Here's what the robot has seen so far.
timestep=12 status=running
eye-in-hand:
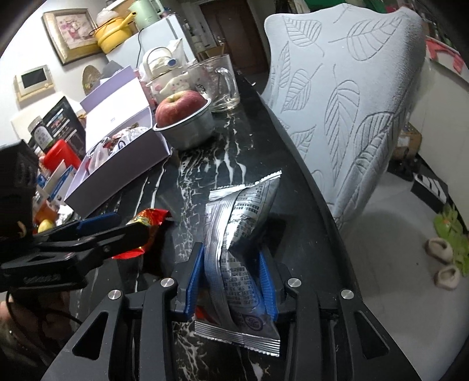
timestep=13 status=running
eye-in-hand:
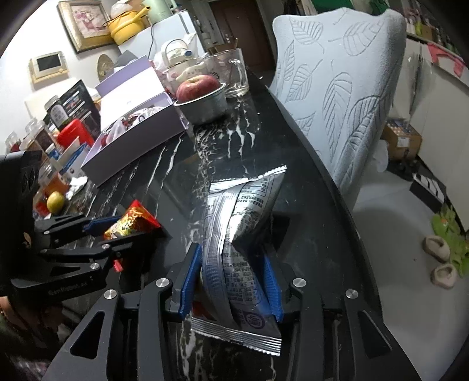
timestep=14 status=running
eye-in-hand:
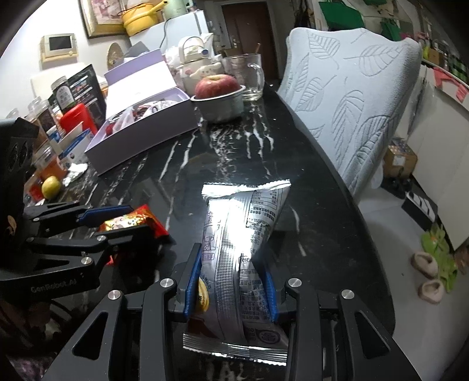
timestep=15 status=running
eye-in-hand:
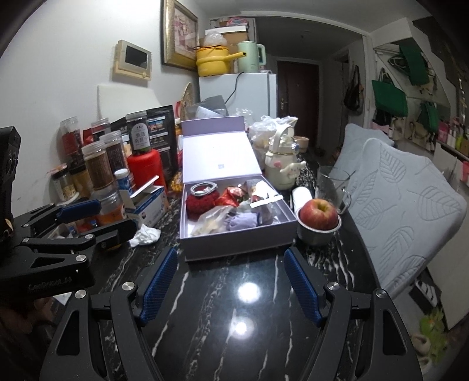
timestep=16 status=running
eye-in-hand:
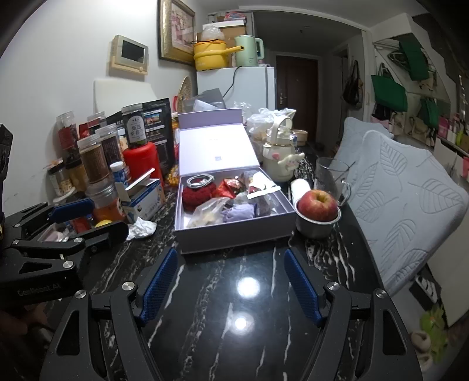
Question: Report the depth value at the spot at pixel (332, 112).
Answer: roughly 265 centimeters

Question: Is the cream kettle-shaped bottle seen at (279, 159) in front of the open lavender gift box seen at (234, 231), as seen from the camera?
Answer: nope

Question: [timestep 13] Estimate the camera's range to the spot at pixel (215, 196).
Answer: roughly 12 centimeters

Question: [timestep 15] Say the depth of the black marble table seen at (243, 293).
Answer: roughly 26 centimeters

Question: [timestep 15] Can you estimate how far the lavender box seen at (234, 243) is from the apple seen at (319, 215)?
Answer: roughly 16 centimeters

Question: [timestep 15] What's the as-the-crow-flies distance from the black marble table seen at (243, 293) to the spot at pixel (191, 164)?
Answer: roughly 38 centimeters

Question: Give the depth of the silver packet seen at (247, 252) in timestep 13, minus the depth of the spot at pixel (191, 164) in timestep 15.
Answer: -42 centimeters

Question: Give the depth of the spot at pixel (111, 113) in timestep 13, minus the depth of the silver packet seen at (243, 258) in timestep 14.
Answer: 34 centimeters

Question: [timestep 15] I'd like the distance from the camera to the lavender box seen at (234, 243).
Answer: roughly 32 centimeters

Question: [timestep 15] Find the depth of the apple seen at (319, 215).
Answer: roughly 30 centimeters

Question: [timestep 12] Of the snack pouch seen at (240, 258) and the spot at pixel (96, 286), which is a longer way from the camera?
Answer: the spot at pixel (96, 286)

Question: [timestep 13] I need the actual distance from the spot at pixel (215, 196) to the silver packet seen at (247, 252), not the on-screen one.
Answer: roughly 4 centimeters

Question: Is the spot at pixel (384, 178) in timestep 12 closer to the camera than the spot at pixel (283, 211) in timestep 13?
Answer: nope

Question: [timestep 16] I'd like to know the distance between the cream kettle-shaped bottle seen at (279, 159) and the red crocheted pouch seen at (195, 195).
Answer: roughly 24 centimeters

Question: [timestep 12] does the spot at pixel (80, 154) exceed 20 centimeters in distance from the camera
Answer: yep

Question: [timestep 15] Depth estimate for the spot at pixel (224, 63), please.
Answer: roughly 91 centimeters

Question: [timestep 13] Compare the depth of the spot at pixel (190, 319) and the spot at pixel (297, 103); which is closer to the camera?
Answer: the spot at pixel (190, 319)

